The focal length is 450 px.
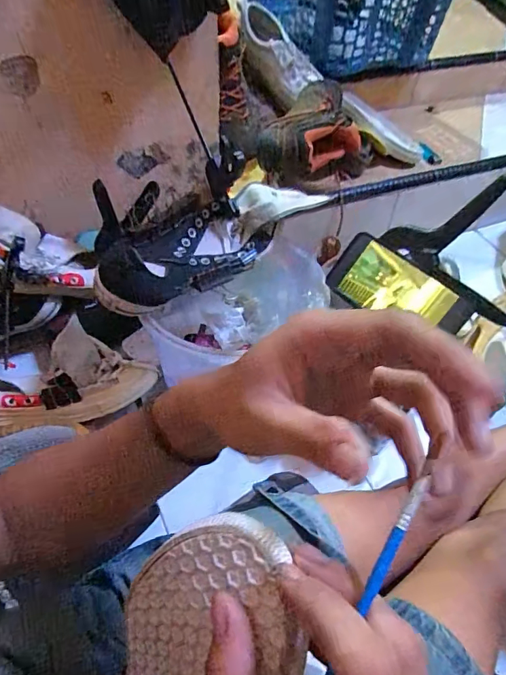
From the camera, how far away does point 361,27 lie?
982mm

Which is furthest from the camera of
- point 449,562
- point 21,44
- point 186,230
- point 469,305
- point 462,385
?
point 21,44

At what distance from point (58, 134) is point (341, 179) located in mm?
490

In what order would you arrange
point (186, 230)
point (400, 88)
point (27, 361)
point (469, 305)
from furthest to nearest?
point (400, 88), point (27, 361), point (186, 230), point (469, 305)

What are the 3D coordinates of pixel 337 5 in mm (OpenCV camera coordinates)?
(168, -622, 981)

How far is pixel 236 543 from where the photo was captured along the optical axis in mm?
173

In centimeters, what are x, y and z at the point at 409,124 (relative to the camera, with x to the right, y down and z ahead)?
(36.8, -47.4, 112.9)

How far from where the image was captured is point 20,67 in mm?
702

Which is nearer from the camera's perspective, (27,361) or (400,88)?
(27,361)

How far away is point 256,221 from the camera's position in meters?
0.624

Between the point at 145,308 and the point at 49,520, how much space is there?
0.880 ft

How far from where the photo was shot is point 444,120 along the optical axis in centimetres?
113.8

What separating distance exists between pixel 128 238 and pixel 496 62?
1139 millimetres

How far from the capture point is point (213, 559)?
0.582ft

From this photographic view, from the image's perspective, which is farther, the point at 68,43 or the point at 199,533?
the point at 68,43

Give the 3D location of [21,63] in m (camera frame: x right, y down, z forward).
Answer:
(-0.317, -0.363, 0.698)

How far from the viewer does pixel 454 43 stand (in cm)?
118.3

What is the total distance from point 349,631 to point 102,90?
0.815m

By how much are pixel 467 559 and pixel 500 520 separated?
0.092 m

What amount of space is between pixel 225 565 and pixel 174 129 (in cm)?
79.6

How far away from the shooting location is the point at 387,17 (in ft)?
3.228

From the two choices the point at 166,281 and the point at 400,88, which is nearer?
the point at 166,281

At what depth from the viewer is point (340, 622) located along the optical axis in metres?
0.136
